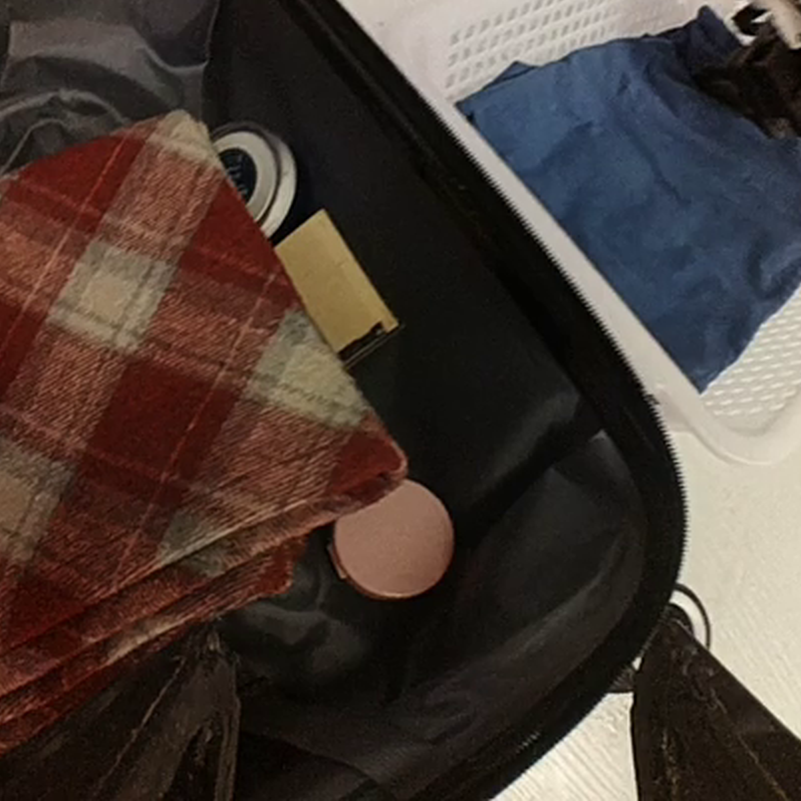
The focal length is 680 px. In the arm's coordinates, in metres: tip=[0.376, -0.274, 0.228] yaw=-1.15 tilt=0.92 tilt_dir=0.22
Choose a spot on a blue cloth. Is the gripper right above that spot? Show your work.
Blue cloth: pixel (706, 218)
Going straight down, the gripper lands at: (328, 632)
Offset right in the picture ≈ 0.218 m
Offset up in the picture ≈ 0.235 m
Picture right, in the arm's axes = (cos(yaw), sin(yaw)) = (cos(-1.15), sin(-1.15)) = (0.408, -0.913)
Picture up, in the arm's axes = (-sin(yaw), cos(yaw)) = (0.913, 0.408)
Move = offset right × picture right + offset up × picture up = 0.218 × (0.408, -0.913) + 0.235 × (0.913, 0.408) = (0.303, -0.103) m
Target = tip + move = (0.376, -0.274) + (0.303, -0.103) = (0.679, -0.377) m
Length of the move = √(0.303² + (-0.103)²) = 0.320 m
Lined up (within 0.02 m)? 0.320 ≥ 0.02, so no
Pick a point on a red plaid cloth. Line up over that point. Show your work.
Red plaid cloth: pixel (94, 423)
Going straight down, the gripper lands at: (328, 632)
Offset right in the picture ≈ -0.096 m
Offset up in the picture ≈ 0.070 m
Picture right, in the arm's axes = (cos(yaw), sin(yaw)) = (cos(-1.15), sin(-1.15)) = (0.408, -0.913)
Picture up, in the arm's axes = (-sin(yaw), cos(yaw)) = (0.913, 0.408)
Move = offset right × picture right + offset up × picture up = -0.096 × (0.408, -0.913) + 0.070 × (0.913, 0.408) = (0.025, 0.116) m
Target = tip + move = (0.376, -0.274) + (0.025, 0.116) = (0.401, -0.158) m
Length of the move = √(0.025² + 0.116²) = 0.119 m
Lined up to begin with (within 0.02 m)? 0.119 ≥ 0.02, so no
